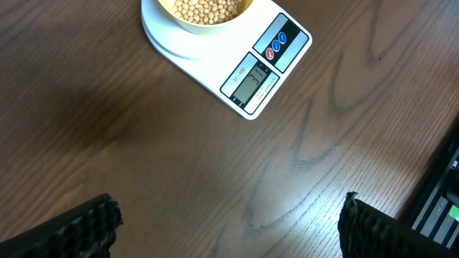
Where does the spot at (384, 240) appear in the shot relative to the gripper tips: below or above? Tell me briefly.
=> The spot at (384, 240) appears below the gripper tips in the shot.
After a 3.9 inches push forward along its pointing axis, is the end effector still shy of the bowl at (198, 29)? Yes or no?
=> Yes
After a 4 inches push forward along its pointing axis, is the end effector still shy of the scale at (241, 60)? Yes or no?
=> Yes
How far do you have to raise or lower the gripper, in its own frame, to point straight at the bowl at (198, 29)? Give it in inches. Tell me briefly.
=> Move 2.3 inches up.
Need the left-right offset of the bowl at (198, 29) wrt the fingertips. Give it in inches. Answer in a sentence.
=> Measured sideways from the fingers, the position of the bowl at (198, 29) is 1.5 inches left.
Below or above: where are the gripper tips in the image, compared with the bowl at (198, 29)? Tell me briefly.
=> The gripper tips appear below the bowl at (198, 29) in the image.
